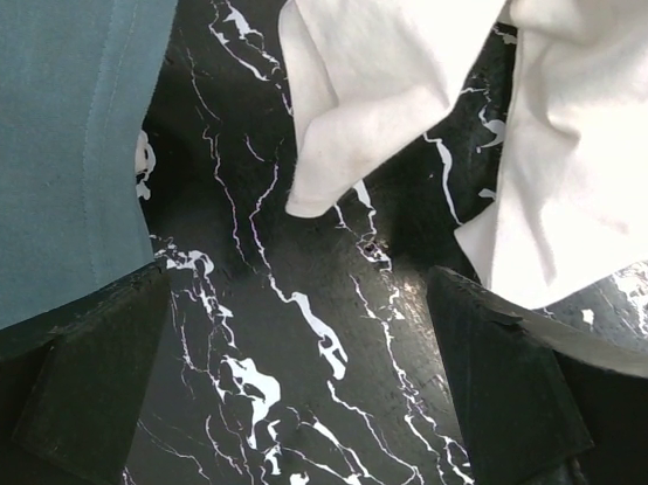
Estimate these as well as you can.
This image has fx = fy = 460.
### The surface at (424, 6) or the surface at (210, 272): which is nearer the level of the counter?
surface at (210, 272)

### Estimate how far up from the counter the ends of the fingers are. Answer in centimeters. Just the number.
8.7

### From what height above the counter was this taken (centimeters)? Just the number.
22.3

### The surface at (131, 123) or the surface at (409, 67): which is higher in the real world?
surface at (131, 123)

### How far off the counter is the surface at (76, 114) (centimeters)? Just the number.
11.2

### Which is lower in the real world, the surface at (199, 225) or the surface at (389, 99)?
surface at (199, 225)

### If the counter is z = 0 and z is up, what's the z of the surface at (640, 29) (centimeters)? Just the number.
6.8

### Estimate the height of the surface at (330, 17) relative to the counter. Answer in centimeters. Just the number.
2.8

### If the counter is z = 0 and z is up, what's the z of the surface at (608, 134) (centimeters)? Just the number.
4.7

